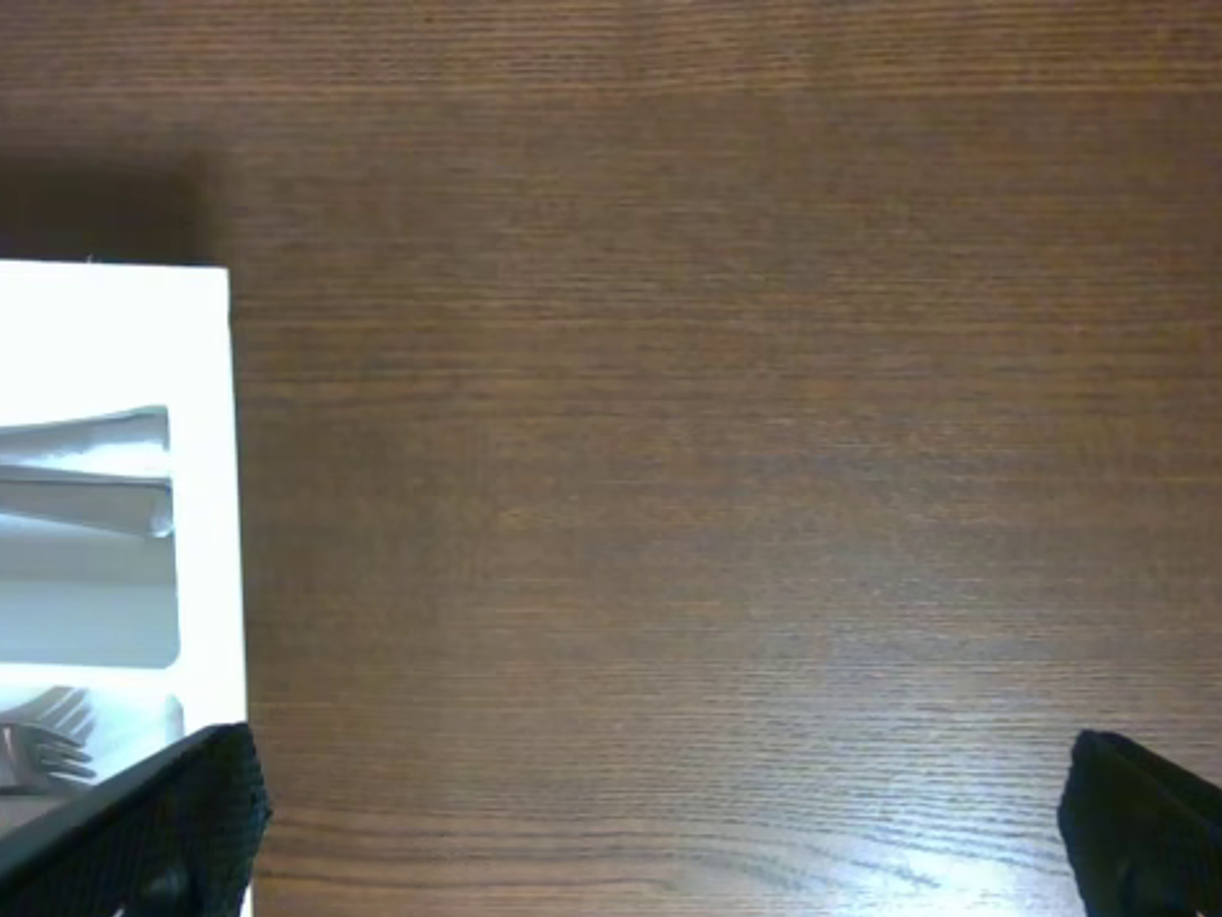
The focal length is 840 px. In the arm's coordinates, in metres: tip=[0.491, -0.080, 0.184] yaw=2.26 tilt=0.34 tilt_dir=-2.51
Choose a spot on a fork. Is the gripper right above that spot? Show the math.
Fork: at (9, 758)
Going straight down, the gripper lands at: (645, 512)
Offset right in the picture: about -0.221 m
Offset up in the picture: about -0.087 m
Picture right, in the arm's axes = (cos(yaw), sin(yaw)) = (cos(2.26), sin(2.26)) = (-0.636, 0.772)
Picture up, in the arm's axes = (-sin(yaw), cos(yaw)) = (-0.772, -0.636)
Move = offset right * picture right + offset up * picture up = -0.221 * (-0.636, 0.772) + (-0.087) * (-0.772, -0.636) = (0.208, -0.115) m
Target = tip + move = (0.491, -0.080) + (0.208, -0.115) = (0.699, -0.195) m
Length of the move = sqrt(0.208^2 + (-0.115)^2) = 0.238 m
Lined up (within 0.02 m)? 0.238 >= 0.02, so no
